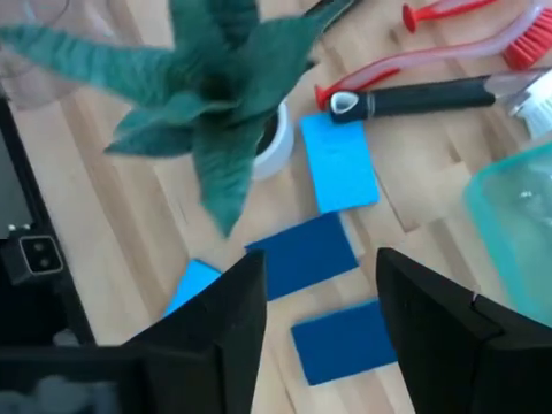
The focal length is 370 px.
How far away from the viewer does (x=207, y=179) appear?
24.0 centimetres

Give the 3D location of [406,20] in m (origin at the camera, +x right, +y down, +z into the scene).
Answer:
(0.138, -0.198, 0.386)

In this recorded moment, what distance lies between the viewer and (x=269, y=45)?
22.3 centimetres

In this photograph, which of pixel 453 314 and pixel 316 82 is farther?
pixel 316 82

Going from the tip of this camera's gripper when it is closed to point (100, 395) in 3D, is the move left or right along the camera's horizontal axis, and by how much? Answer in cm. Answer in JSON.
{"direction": "left", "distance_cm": 3.2}

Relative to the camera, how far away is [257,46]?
23.2 cm

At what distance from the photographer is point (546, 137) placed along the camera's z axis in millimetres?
368

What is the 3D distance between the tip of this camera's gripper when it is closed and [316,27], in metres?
0.146

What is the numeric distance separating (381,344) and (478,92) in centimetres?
27.2

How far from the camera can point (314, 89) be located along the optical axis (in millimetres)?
386

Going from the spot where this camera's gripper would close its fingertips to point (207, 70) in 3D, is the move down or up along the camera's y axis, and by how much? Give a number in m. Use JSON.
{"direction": "up", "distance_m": 0.110}

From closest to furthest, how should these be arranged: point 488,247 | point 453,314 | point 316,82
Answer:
1. point 453,314
2. point 488,247
3. point 316,82

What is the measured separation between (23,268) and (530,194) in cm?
52.5

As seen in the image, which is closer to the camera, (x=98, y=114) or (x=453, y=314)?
(x=453, y=314)

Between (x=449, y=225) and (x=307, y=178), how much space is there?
156 mm

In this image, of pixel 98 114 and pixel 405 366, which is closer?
pixel 405 366

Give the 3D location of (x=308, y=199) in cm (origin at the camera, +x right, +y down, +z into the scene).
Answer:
(3.6, -0.8, 40.6)

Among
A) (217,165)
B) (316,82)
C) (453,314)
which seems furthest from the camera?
(316,82)

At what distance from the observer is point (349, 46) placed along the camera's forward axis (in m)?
0.410

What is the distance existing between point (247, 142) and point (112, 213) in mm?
264

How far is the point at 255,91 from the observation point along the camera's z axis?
245mm

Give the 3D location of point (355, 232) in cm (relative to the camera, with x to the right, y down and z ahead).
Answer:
(8.5, 2.7, 39.5)

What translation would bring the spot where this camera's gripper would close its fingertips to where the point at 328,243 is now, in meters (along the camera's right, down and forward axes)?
(0.039, 0.020, 0.281)

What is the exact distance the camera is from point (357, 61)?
1.336 feet

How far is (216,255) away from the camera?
42.0 centimetres

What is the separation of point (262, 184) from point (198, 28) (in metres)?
0.205

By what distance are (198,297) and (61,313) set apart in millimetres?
446
